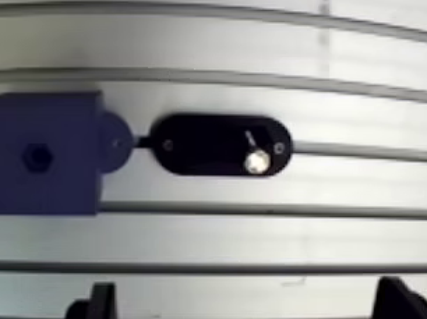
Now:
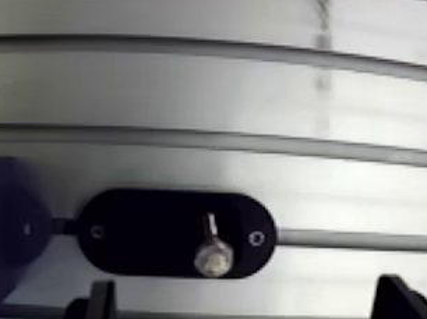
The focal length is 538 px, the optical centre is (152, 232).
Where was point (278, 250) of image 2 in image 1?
[294, 156]
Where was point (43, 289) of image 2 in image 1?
[128, 188]
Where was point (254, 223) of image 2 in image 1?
[277, 137]
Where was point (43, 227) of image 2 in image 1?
[127, 143]
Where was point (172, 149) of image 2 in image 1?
[217, 85]
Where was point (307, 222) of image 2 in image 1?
[314, 137]
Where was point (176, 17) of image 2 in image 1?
out of view
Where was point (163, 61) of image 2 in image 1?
[211, 23]
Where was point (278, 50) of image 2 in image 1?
[292, 15]
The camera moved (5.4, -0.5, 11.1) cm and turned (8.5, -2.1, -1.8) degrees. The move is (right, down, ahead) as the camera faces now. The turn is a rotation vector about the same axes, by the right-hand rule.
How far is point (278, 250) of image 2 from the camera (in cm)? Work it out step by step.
Same point in image 1: (294, 156)
Lens distortion: small
Without the rotation = (294, 156) rotated by (-8.5, 2.1, 1.8) degrees = (315, 241)
Parallax in x = 315 - 278 = 37 px
Pixels from centre = 315 - 152 = 163 px
Depth = (focal length · move right - pixels from centre · move ahead) / parallax = (538 · 5.4 - 163 · 11.1) / 37 = (2905.2 - 1809.3) / 37 = 1095.9 / 37 = 29.6 cm
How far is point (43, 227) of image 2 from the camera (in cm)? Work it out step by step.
Same point in image 1: (127, 143)
Lens distortion: small
Without the rotation = (127, 143) rotated by (-8.5, 2.1, 1.8) degrees = (148, 223)
Parallax in x = 148 - 43 = 105 px
Pixels from centre = 148 - 152 = -4 px
Depth = (focal length · move right - pixels from centre · move ahead) / parallax = (538 · 5.4 - (-4) · 11.1) / 105 = (2905.2 - (-44.4)) / 105 = 2949.6 / 105 = 28.1 cm
